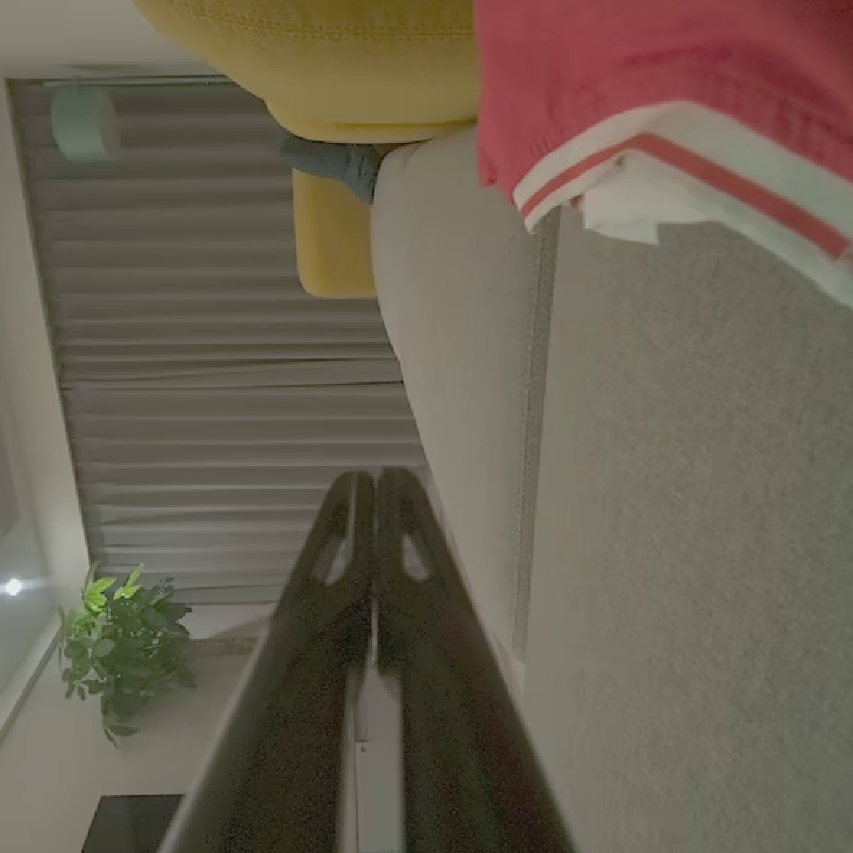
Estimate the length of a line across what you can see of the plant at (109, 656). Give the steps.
Physical size ≈ 58.1 cm
Opposite edges: (65, 659), (185, 651)
Size in pixels = √((185 - 65)² + (659 - 651)²) = 120 px
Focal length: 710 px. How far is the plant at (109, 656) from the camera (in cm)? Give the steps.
Distance from the camera = focal length · physical size / size in pixels = 710 · 58.1 / 120 = 343.8 cm
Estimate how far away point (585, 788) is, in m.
0.340
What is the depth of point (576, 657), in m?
0.350
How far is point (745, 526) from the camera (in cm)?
20.3
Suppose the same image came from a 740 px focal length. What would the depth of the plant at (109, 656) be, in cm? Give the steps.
Distance from the camera = focal length · physical size / size in pixels = 740 · 58.1 / 120 = 358.3 cm
